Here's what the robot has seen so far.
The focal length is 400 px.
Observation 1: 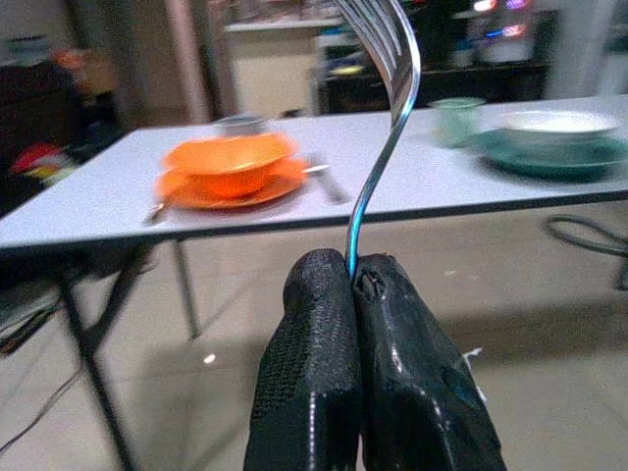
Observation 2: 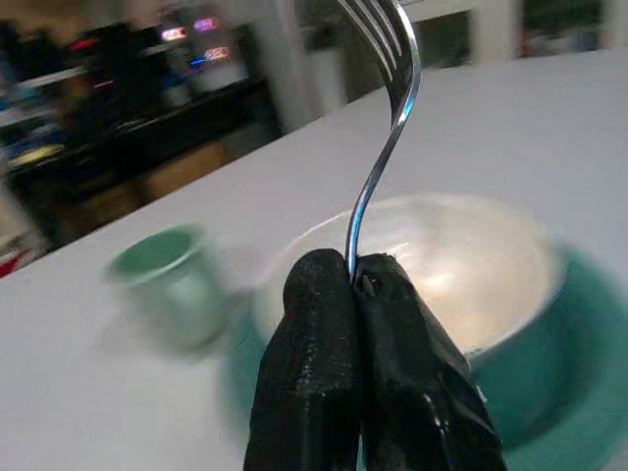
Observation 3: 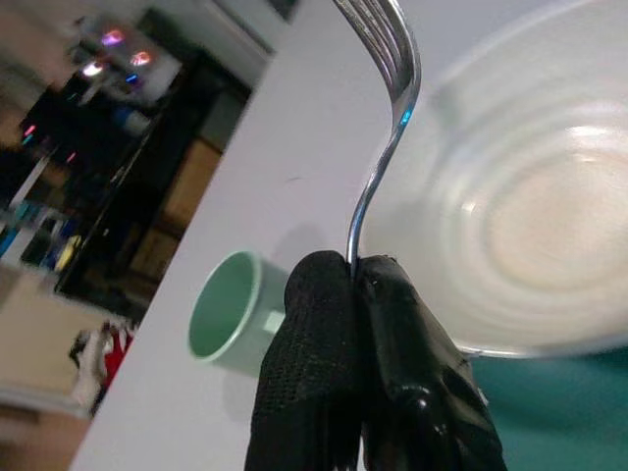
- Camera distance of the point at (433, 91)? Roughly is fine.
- 20 centimeters.
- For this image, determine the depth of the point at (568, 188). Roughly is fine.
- 18 centimeters.
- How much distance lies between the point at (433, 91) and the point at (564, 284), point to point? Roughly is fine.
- 11 centimeters.
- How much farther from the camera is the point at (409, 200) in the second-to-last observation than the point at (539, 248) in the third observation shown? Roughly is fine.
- 10 centimeters.
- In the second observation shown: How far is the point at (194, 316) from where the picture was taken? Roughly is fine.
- 30 centimeters.
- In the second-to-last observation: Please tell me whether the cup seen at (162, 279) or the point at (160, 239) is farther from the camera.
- The point at (160, 239).
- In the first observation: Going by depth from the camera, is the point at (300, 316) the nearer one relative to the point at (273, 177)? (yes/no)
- Yes.
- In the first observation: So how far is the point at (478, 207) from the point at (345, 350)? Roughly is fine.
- 50 centimeters.
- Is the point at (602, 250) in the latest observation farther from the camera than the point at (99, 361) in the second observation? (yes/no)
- No.
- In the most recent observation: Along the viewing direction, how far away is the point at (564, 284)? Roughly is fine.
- 17 centimeters.
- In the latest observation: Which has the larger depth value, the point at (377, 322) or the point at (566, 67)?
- The point at (566, 67).
